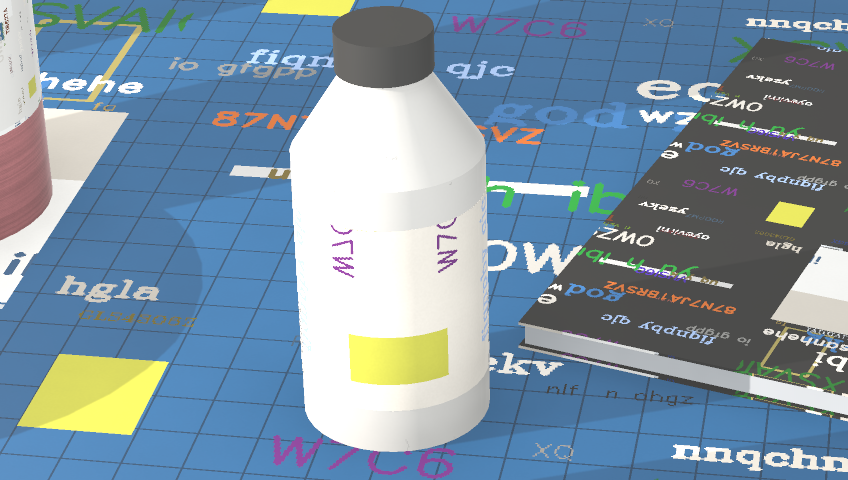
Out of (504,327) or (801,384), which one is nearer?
(801,384)

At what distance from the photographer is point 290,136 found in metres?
0.964

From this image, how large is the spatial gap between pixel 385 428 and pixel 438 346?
0.106 feet

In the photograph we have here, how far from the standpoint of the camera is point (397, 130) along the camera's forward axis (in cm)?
72.8

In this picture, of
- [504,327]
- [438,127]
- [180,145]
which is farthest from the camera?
[180,145]

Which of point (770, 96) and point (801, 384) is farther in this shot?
point (770, 96)

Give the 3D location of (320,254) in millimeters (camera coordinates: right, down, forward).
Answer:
(-31, 4, 746)

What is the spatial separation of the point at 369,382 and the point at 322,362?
1.7 cm

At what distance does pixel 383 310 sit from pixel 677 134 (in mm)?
245

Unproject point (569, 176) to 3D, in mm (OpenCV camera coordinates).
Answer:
(54, -24, 928)

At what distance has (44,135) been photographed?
0.912 meters

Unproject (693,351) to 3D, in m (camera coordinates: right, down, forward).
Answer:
(0.086, 0.036, 0.798)

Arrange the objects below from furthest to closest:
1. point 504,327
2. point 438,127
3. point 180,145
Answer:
point 180,145 > point 504,327 > point 438,127

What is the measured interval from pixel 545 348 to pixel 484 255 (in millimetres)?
69

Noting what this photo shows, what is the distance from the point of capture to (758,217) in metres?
0.876

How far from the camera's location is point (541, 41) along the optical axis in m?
1.035

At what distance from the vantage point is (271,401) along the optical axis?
0.797 meters

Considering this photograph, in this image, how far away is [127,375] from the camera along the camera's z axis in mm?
813

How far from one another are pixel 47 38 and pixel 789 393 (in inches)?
15.95

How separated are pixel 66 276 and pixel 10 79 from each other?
72 millimetres

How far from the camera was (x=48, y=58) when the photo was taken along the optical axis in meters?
1.034

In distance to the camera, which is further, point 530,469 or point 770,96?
point 770,96

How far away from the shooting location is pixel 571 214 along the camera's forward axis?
90.2 cm
